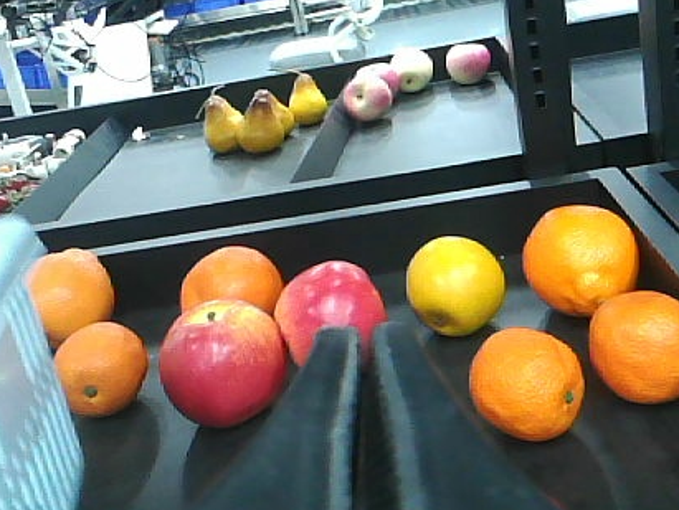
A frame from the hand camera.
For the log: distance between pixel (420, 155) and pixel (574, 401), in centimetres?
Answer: approximately 67.5 cm
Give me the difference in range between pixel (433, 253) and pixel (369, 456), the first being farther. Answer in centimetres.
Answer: approximately 58.3 cm
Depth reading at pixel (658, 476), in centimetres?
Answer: approximately 51.8 cm
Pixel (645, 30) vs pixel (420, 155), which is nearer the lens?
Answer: pixel (645, 30)
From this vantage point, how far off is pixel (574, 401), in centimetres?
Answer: approximately 53.9 cm
